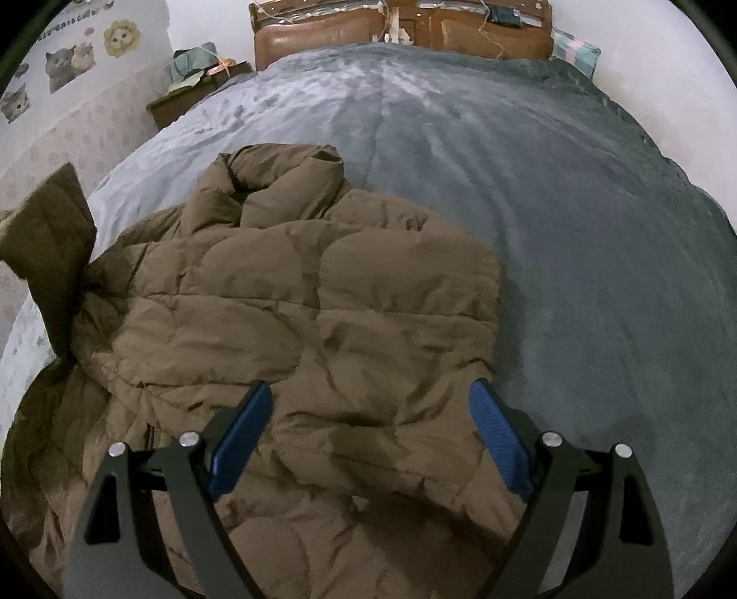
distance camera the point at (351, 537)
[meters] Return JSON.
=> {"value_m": 0.12}
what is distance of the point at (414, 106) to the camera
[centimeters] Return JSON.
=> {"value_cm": 50}
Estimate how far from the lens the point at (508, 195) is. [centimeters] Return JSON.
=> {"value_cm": 30}
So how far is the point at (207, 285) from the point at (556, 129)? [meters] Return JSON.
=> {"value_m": 0.68}
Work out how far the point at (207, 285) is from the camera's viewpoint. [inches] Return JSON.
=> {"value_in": 7}
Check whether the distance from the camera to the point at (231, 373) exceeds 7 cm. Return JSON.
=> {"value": true}
